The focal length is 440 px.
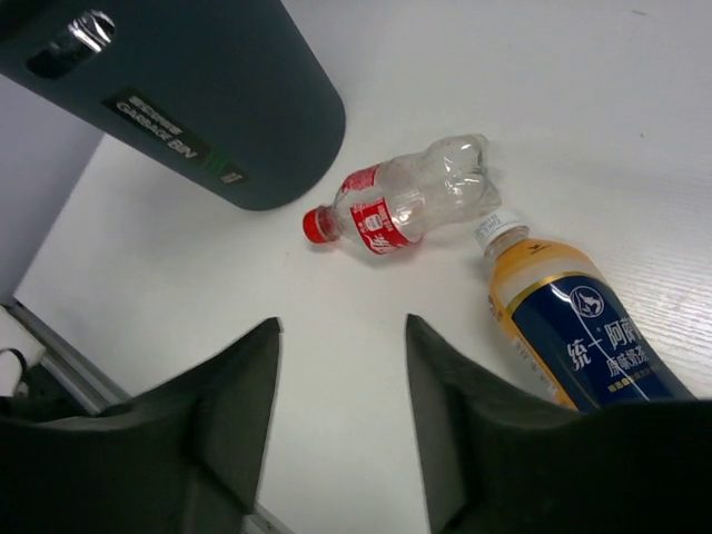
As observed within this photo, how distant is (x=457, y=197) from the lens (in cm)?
28.9

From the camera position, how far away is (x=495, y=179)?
33.6 cm

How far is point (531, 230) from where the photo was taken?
0.310 metres

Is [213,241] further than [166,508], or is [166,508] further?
[213,241]

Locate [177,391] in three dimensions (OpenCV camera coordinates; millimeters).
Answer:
(-35, 24, 86)

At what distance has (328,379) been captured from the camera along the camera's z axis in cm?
34.1

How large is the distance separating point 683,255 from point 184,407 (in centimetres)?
29.6

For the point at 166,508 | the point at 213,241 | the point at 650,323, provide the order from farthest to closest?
the point at 213,241 > the point at 650,323 > the point at 166,508

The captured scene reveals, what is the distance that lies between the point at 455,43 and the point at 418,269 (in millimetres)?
220

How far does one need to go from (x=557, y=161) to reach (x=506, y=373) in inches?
6.20

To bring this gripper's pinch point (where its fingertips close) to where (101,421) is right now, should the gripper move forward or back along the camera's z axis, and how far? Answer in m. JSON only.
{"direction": "back", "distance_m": 0.081}

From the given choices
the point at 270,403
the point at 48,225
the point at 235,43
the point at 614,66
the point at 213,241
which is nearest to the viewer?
the point at 270,403

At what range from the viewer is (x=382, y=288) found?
1.141 ft

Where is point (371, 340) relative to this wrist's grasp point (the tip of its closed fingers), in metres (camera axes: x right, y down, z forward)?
(0.015, 0.035, 0.187)

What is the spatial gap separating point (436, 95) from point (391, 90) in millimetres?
49

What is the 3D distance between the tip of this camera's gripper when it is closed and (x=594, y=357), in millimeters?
138

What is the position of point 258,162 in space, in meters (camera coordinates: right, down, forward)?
(-0.082, -0.088, 0.361)

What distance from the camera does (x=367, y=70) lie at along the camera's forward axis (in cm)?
43.9

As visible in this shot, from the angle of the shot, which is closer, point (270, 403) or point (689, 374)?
point (270, 403)

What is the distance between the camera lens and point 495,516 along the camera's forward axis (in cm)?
6.2

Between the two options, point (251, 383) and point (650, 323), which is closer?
point (251, 383)

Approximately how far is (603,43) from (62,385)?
61.6 cm

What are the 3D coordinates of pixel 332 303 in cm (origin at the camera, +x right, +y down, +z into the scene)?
(-2.2, 2.7, 36.4)

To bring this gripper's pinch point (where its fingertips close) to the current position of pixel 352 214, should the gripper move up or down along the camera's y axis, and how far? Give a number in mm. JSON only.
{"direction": "up", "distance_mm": 60}

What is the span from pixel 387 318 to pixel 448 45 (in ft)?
0.855

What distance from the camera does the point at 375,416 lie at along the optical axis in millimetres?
314

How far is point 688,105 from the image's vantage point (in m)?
0.292
